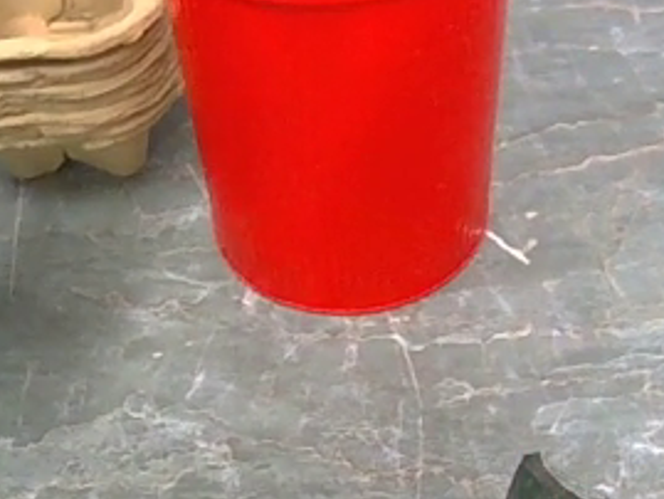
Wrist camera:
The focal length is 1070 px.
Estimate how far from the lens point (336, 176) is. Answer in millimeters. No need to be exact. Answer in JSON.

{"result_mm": 342}

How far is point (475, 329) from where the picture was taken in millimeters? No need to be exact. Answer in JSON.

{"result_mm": 382}

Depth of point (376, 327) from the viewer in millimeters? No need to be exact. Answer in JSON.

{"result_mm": 385}

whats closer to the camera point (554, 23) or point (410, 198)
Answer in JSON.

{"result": "point (410, 198)"}

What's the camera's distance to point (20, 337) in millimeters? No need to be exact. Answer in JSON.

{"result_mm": 391}

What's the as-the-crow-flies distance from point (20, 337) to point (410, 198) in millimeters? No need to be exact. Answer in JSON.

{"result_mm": 154}

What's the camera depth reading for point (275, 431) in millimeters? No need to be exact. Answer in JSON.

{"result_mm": 357}

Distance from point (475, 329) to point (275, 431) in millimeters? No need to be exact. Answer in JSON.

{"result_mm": 80}

